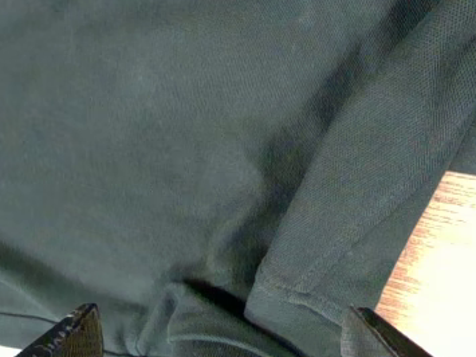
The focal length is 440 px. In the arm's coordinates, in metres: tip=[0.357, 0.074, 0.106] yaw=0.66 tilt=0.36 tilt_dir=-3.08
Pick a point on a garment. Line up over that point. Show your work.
Garment: pixel (145, 120)
Going straight down, the gripper lands at: (301, 197)
Error right in the picture ≈ -0.084 m
Error up in the picture ≈ 0.027 m
Picture right, in the arm's axes = (cos(yaw), sin(yaw)) = (cos(0.66), sin(0.66)) = (0.790, 0.613)
Picture up, in the arm's axes = (-sin(yaw), cos(yaw)) = (-0.613, 0.790)
Move = error right × picture right + error up × picture up = -0.084 × (0.790, 0.613) + 0.027 × (-0.613, 0.790) = (-0.083, -0.030) m
Goal = tip + move = (0.357, 0.074) + (-0.083, -0.030) = (0.274, 0.044) m
Distance to move = √((-0.083)² + (-0.030)²) = 0.088 m
Already lined up (within 0.02 m)? 0.088 ≥ 0.02, so no
